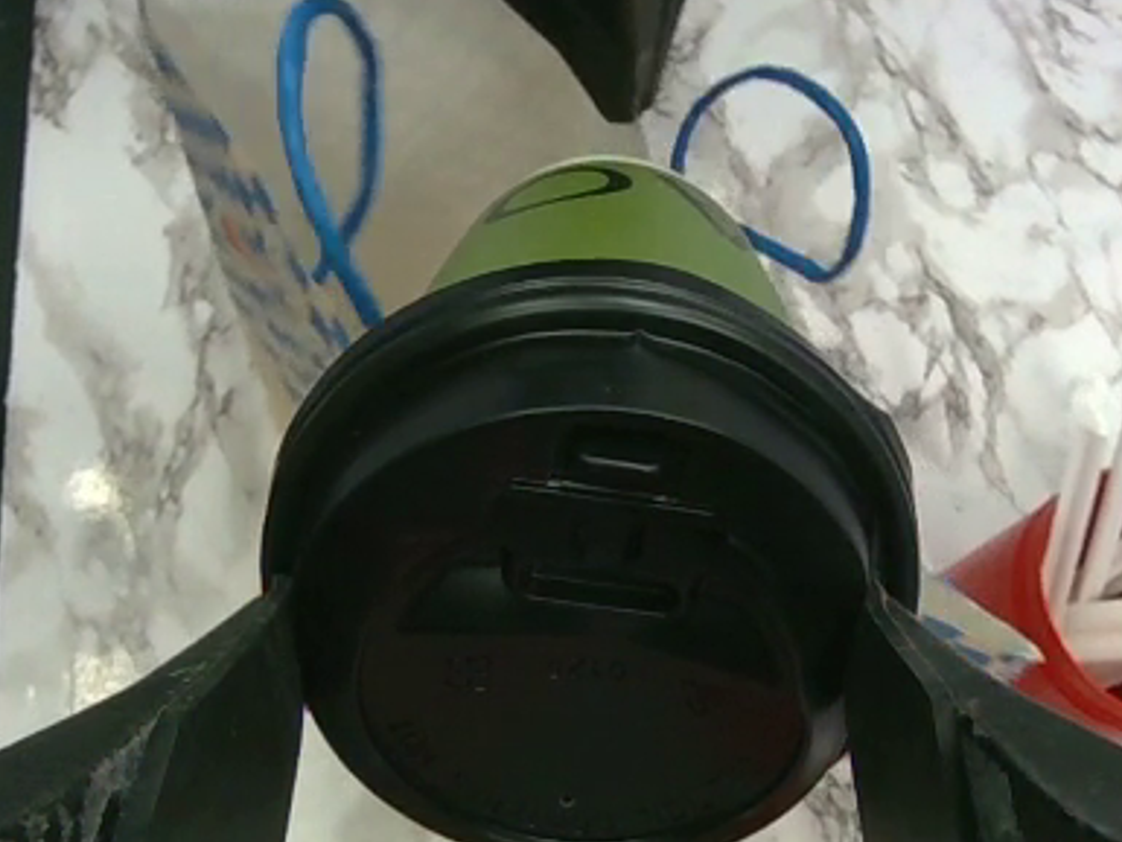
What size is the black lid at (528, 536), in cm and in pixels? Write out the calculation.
Actual size ≈ 7.5 cm
Edge pixels: (291, 424), (840, 683)
Apparent size = √((840 - 291)² + (683 - 424)²) = 607 px
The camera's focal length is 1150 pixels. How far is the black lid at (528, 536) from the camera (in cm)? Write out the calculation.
Distance from the camera = focal length × actual size / apparent size = 1150 × 7.5 / 607 = 14.2 cm
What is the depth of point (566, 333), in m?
0.131
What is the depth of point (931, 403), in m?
0.630
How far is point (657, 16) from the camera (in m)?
0.296
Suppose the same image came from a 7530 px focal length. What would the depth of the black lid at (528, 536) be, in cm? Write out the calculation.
Distance from the camera = focal length × actual size / apparent size = 7530 × 7.5 / 607 = 93.0 cm
